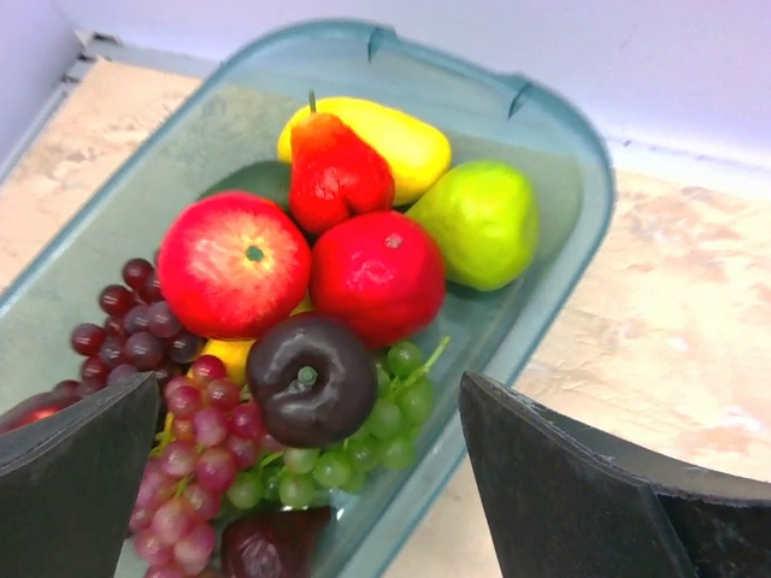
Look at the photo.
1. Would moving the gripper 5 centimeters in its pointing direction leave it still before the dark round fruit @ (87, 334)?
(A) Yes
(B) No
A
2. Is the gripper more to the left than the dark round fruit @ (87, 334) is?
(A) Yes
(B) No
B
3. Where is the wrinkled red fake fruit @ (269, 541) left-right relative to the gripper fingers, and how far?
Left: 0.7 inches
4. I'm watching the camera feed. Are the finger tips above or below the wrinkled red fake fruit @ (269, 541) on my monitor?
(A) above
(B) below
A
